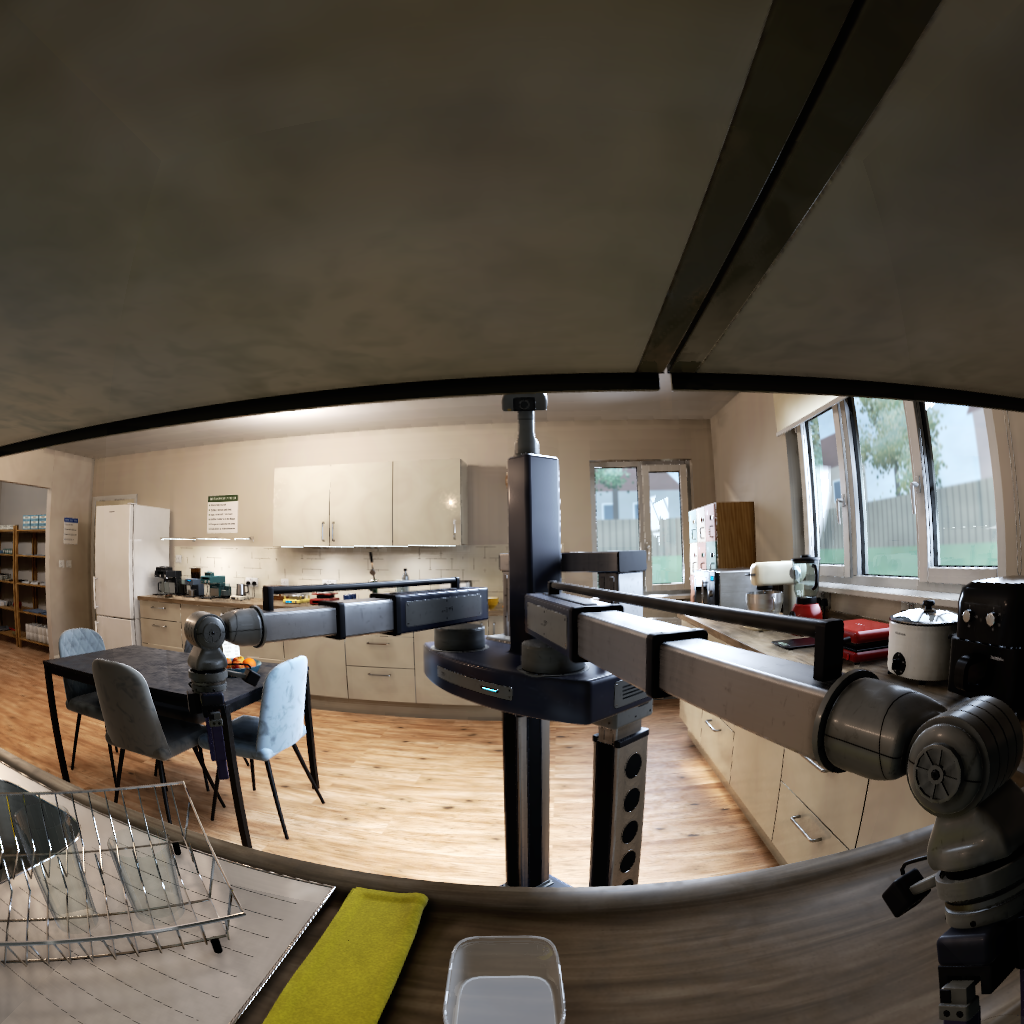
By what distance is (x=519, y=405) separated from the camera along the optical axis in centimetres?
118.9

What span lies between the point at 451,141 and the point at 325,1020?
58.2 cm

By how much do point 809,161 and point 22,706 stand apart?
17.470 ft

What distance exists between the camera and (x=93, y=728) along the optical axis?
2789 mm

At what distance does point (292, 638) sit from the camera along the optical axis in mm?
867

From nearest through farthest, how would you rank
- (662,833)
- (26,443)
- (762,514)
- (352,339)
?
(352,339) → (26,443) → (662,833) → (762,514)

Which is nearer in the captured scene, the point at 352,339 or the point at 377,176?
the point at 377,176

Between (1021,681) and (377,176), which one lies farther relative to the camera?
(1021,681)

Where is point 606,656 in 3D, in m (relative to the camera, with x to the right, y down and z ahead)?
(0.126, 0.193, 0.668)

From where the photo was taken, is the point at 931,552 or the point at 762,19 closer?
the point at 762,19

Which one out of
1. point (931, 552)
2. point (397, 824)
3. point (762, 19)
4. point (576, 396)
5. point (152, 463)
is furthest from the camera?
point (152, 463)

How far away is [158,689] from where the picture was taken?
72.96 inches

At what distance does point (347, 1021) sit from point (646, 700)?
862 millimetres

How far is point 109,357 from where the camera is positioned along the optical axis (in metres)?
0.197

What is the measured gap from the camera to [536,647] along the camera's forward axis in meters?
0.988

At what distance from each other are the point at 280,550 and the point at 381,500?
51.59 inches

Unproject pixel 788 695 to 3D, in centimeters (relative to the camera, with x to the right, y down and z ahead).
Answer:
(20.5, 13.6, 33.0)

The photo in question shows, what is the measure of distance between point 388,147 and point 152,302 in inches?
4.87

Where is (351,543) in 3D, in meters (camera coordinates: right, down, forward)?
(-1.400, 0.275, 4.381)

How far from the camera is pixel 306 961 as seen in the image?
0.353m

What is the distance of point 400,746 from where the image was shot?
3.327 meters

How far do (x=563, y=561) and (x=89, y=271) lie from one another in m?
1.184

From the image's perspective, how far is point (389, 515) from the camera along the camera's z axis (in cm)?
437.0
